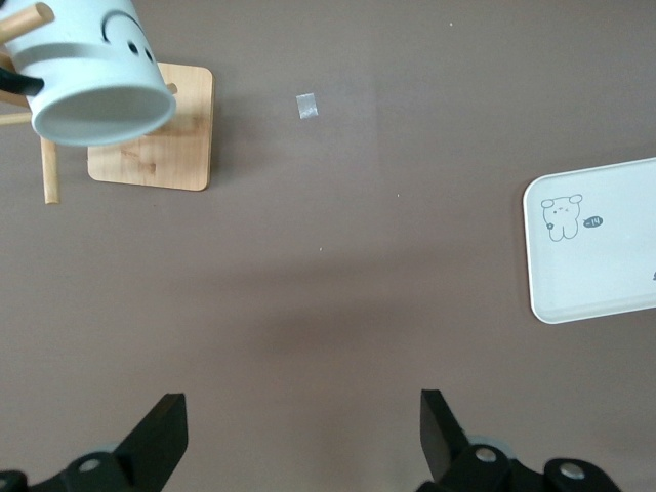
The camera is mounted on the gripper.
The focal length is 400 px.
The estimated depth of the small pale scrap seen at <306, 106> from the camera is 537 mm.
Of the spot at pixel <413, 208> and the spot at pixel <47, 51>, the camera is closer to the spot at pixel <47, 51>.
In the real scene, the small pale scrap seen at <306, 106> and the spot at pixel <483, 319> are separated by 400 mm, point to point.
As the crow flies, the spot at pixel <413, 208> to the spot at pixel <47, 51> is 439 mm.
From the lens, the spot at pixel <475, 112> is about 542 mm away.
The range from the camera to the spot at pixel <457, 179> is 557 mm.
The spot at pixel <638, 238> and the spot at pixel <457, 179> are 283 mm apart.
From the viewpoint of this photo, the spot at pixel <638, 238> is 575 mm away.
